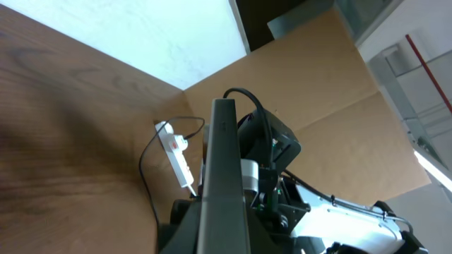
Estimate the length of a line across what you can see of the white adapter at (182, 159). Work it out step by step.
Real size ≈ 19.6 cm
Edge pixels: (166, 124), (192, 182)
Size in the image = √((192 − 166)² + (182 − 124)²) = 64 px
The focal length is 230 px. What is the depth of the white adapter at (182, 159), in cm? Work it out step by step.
Depth = focal length × real size ÷ size in the image = 230 × 19.6 ÷ 64 = 70.4 cm
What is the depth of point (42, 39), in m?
0.433
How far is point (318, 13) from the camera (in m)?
0.961
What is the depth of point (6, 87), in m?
0.327
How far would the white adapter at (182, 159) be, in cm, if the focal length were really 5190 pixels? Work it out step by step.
Depth = focal length × real size ÷ size in the image = 5190 × 19.6 ÷ 64 = 1589.4 cm
